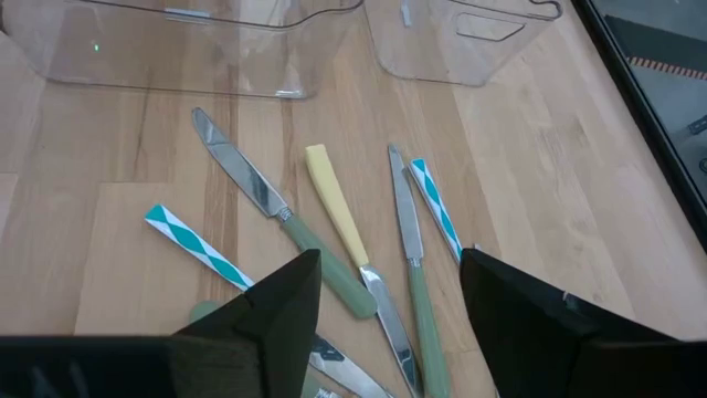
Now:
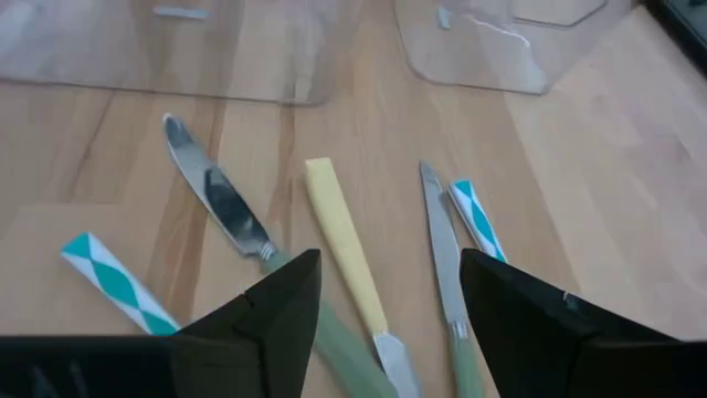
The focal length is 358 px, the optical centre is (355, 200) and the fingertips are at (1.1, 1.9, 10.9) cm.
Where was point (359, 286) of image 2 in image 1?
[348, 235]
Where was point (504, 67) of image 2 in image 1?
[453, 63]
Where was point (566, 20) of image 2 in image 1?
[497, 34]
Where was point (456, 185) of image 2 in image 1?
[414, 162]
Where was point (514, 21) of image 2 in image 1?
[460, 33]
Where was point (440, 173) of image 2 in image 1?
[402, 152]
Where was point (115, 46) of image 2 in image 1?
[139, 49]
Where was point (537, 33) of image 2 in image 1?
[477, 41]
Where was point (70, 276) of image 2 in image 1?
[153, 235]
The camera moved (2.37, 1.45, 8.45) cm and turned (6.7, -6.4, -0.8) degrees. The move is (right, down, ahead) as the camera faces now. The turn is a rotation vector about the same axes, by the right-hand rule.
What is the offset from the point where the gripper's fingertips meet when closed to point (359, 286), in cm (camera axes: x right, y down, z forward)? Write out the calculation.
Same point in image 1: (348, 235)
Lens distortion: small
Without the rotation = (348, 235) rotated by (-6.7, 6.4, 0.8) degrees = (388, 278)
Parallax in x = 388 - 359 = 29 px
Pixels from centre = 388 - 355 = 33 px
Depth = (focal length * move right - pixels from centre * move ahead) / parallax = (358 * 2.37 - 33 * 8.45) / 29 = (848.46 - 278.85) / 29 = 569.61 / 29 = 19.6 cm
Right of the camera = (x - centre x) * depth / focal length = (359 - 355) * 19.6 / 358 = 0.2 cm
Down from the camera = (y - centre y) * depth / focal length = (286 - 200) * 19.6 / 358 = 4.7 cm
Offset = (right, down, depth) - fingertips = (0.2, 4.7, 19.6) - (1.1, 1.9, 10.9) = (-0.9, 2.8, 8.7) cm
If I closed now, would that point be between the fingertips? no
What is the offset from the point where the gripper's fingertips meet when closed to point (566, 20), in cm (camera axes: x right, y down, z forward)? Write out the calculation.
Same point in image 1: (497, 34)
Lens distortion: small
Without the rotation = (497, 34) rotated by (-6.7, 6.4, 0.8) degrees = (540, 78)
Parallax in y = 78 - 20 = 58 px
Pixels from centre = 78 - 200 = -122 px
Depth = (focal length * move down - pixels from centre * move ahead) / parallax = (358 * 1.45 - (-122) * 8.45) / 58 = (519.1 - (-1030.9)) / 58 = 1550 / 58 = 26.7 cm
Right of the camera ≈ 16.0 cm
Down from the camera ≈ -13.6 cm
Offset = (right, down, depth) - fingertips = (16.0, -13.6, 26.7) - (1.1, 1.9, 10.9) = (14.9, -15.5, 15.8) cm
If I closed now, would that point be between the fingertips? no
